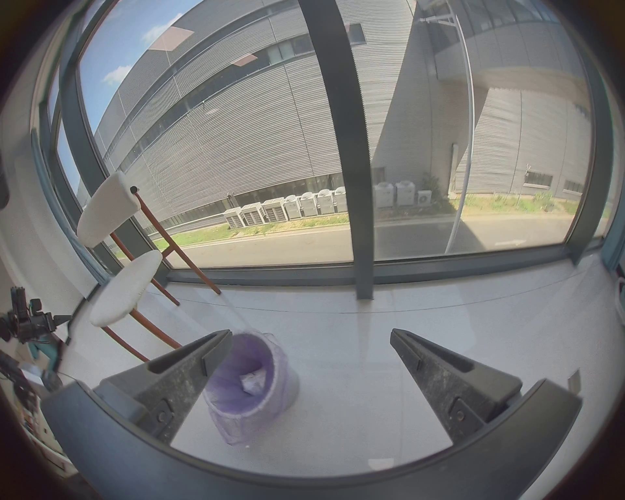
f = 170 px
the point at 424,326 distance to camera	0.507 meters
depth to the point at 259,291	0.837 meters
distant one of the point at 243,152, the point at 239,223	the point at 239,223
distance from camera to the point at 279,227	0.707 meters
